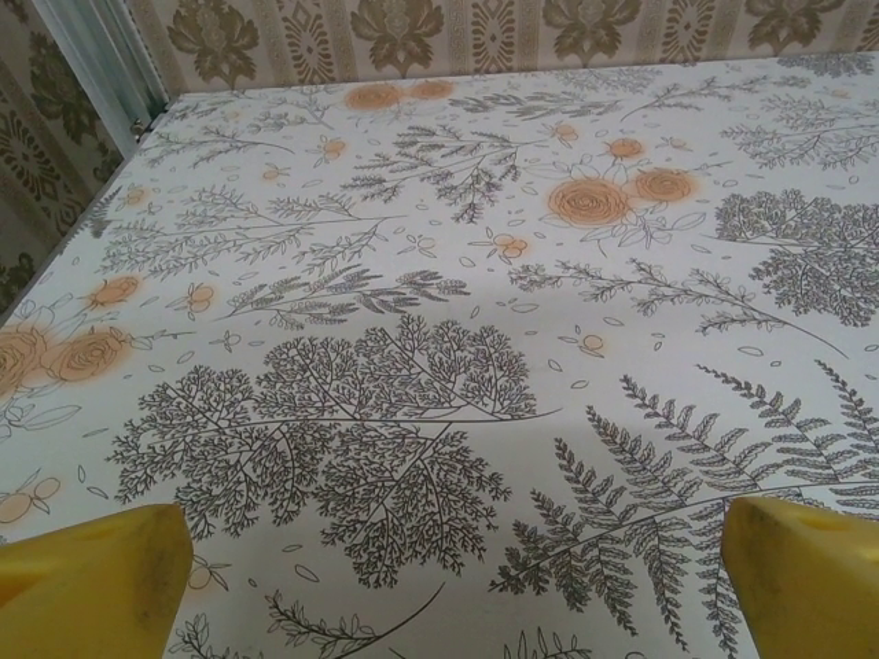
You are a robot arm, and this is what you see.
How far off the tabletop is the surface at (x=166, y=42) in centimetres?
2.1cm
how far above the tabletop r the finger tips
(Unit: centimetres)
7.3cm
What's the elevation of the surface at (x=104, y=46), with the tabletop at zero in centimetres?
3.0cm
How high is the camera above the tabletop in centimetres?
16.6cm
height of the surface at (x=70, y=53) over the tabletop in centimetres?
3.3cm
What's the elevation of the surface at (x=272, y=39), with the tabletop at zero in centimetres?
1.7cm
